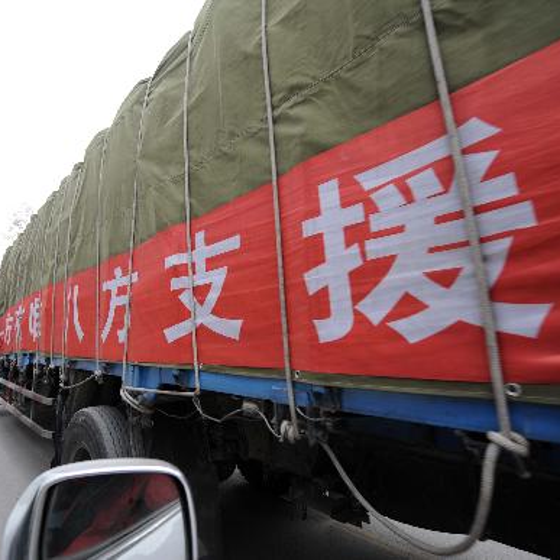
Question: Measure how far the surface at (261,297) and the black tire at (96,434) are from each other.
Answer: Estimated: 1.9 m.

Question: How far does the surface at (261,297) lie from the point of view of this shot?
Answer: That's 2.8 m.

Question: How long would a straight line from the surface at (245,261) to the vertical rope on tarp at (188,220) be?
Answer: Around 0.6 m, point to point.

